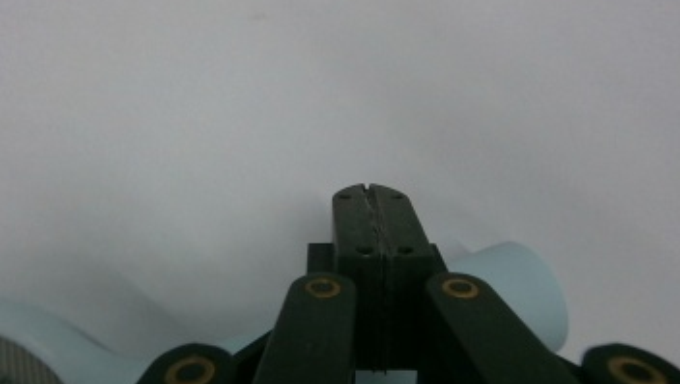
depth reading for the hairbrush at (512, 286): 109 mm
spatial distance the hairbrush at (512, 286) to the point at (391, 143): 55 mm
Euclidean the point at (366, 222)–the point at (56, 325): 69 mm
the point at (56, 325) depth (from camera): 87 mm
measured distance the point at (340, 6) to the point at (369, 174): 59 mm
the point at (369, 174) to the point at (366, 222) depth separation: 42 mm
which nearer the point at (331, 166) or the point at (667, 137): The point at (331, 166)
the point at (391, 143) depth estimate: 133 mm
